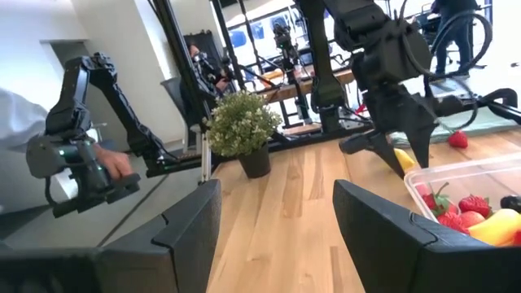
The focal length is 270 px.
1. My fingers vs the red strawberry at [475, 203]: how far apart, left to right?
27.0 cm to the right
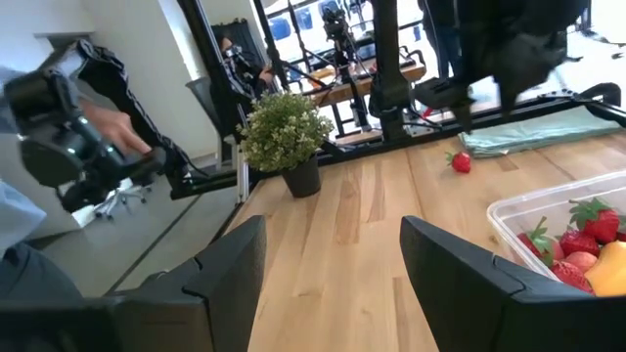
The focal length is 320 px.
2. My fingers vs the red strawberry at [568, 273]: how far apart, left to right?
21.3 cm to the right
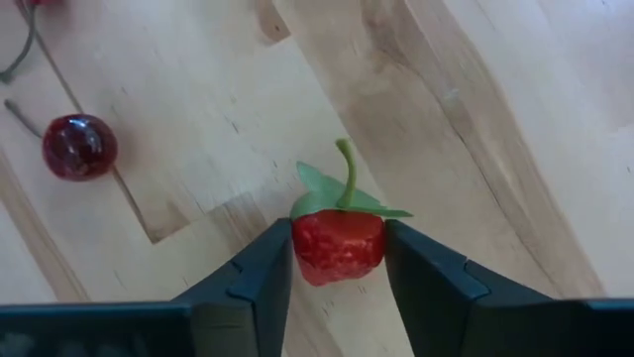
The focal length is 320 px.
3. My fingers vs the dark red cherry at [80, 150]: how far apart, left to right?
9.1 cm to the left
